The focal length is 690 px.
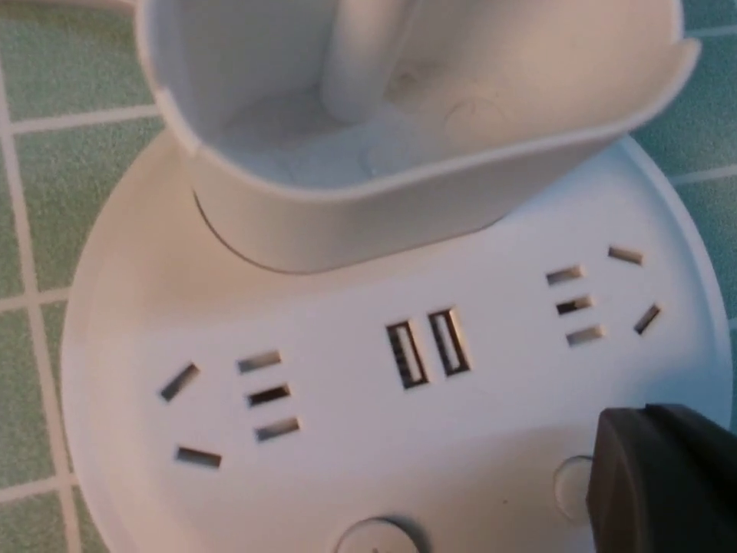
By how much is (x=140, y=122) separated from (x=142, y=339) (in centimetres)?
6.1

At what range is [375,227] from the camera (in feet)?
0.36

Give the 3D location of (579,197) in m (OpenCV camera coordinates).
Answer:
(0.043, -0.016, 0.141)

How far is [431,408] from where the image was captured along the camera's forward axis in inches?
5.09

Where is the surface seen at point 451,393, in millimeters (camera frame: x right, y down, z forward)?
(16, 22, 130)

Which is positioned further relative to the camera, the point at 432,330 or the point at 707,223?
the point at 707,223

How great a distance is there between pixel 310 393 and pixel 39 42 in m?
0.10

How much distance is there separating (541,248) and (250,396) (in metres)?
0.06

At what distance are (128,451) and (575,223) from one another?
3.74 inches

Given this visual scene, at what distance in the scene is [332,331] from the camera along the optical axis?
0.13 m

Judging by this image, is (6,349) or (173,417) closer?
(173,417)

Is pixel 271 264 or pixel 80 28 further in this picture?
pixel 80 28

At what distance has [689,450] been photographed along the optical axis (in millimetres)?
99

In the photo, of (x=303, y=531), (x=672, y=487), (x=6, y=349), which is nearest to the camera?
(x=672, y=487)

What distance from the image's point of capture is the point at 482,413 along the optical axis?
13.0cm

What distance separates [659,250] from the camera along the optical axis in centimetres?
14.3

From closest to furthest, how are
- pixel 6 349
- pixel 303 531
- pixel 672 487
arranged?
pixel 672 487 → pixel 303 531 → pixel 6 349

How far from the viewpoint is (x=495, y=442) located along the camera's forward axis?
0.13 m

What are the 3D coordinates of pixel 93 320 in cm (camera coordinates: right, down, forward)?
(-5.0, 0.8, 12.8)

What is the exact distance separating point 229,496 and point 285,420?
16 millimetres

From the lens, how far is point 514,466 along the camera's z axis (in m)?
0.13

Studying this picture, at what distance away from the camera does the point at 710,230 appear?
0.18 meters

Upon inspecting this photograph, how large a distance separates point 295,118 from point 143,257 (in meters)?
0.04
